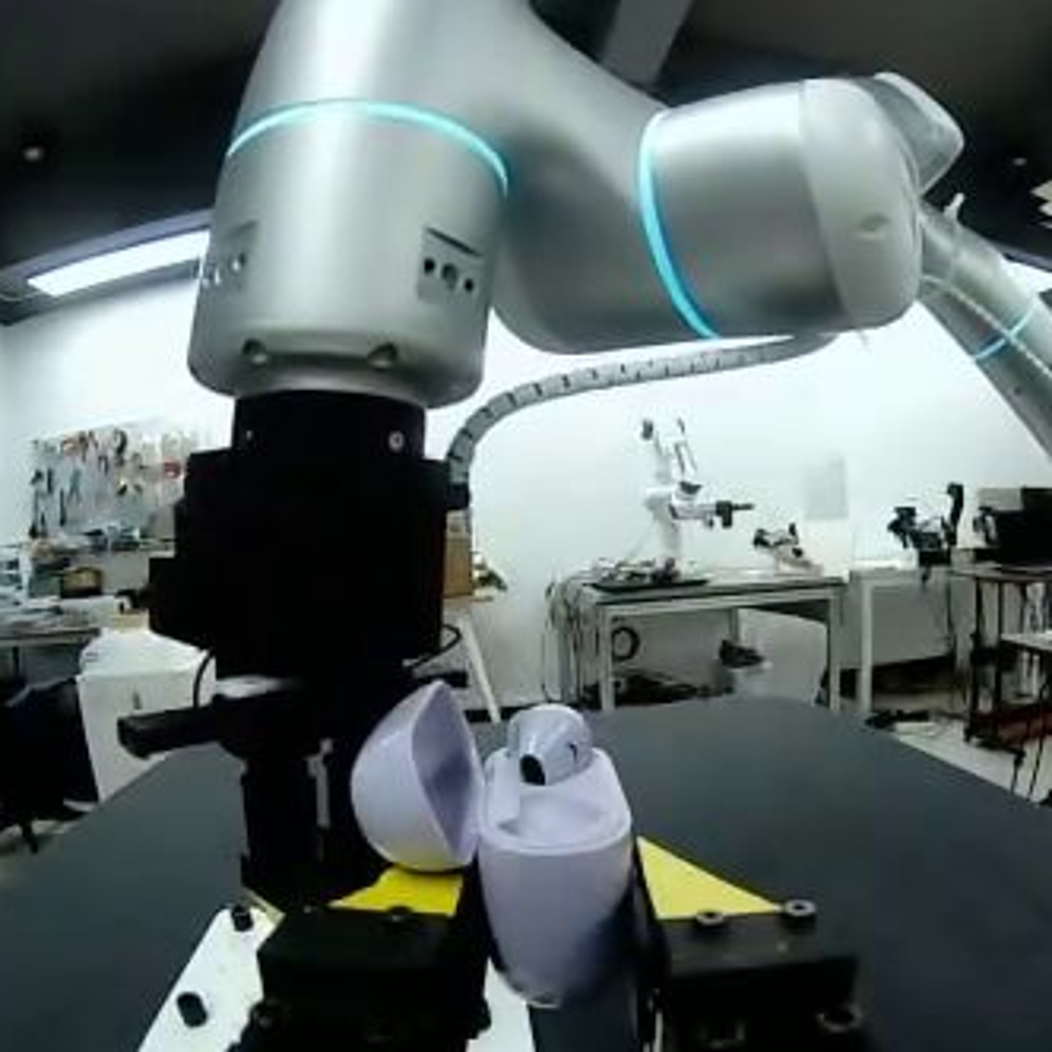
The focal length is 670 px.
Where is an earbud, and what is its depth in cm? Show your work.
Location: (552, 746)
Endpoints: (514, 759), (586, 726)
Size in pixels = √((586 − 514)² + (759 − 726)²) = 79 px
Real size ≈ 1.4 cm
Distance from the camera = focal length × real size / size in pixels = 670 × 1.4 / 79 = 11.9 cm
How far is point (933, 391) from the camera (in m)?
3.294
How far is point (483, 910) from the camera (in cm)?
10.1
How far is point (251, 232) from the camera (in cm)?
14.8
